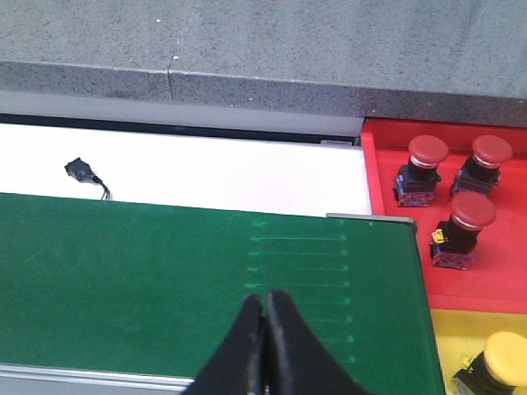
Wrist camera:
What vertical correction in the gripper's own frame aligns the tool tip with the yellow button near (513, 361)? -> Down by 132 mm
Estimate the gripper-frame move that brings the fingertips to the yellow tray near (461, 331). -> Right by 167 mm / down by 166 mm / forward by 227 mm
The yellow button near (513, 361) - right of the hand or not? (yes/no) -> Yes
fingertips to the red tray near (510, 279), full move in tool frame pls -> Right by 233 mm / down by 146 mm / forward by 282 mm
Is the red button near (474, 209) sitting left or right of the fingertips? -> Right
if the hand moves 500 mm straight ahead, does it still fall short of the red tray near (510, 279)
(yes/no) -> No
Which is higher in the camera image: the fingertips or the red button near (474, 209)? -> The red button near (474, 209)
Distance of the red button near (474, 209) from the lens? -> Approx. 388 mm
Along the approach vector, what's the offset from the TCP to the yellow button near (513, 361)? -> Approx. 149 mm
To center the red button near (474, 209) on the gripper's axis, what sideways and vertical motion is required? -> Right by 179 mm / down by 68 mm
